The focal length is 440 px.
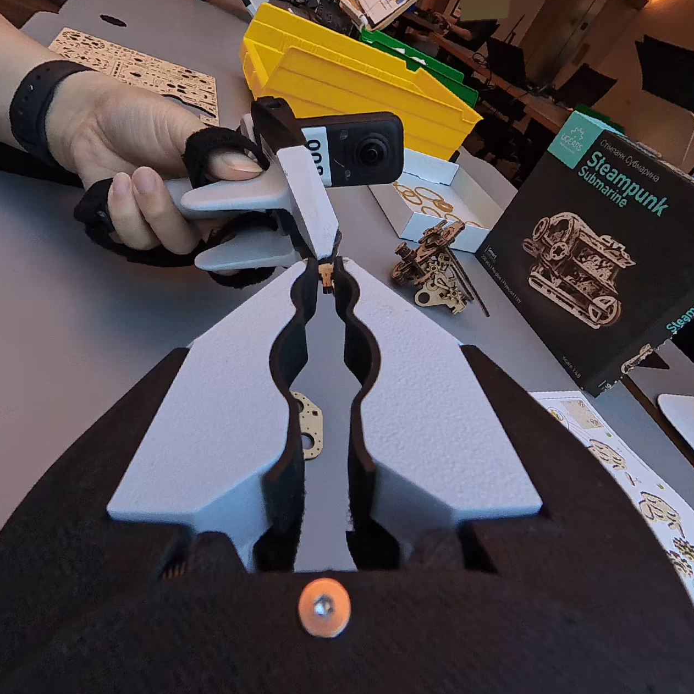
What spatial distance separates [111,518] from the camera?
6.6 centimetres

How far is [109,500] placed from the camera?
6.7cm

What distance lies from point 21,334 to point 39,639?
8.33 inches

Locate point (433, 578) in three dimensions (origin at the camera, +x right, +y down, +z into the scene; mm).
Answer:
(10, 27, 57)

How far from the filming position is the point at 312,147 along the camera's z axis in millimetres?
275

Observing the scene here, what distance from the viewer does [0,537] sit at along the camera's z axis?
0.063 m

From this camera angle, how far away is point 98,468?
7.1 centimetres

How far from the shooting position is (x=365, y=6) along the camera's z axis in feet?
3.599

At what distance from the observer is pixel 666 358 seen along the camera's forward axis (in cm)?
52.4

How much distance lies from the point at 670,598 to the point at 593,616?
1.1cm

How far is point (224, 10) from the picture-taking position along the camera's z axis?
0.917 metres

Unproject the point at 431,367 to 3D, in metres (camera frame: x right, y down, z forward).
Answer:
(0.017, 0.003, 0.092)

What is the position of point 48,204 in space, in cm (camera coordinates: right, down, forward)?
(-20.3, -9.9, 28.4)

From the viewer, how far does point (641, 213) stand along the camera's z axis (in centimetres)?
34.7
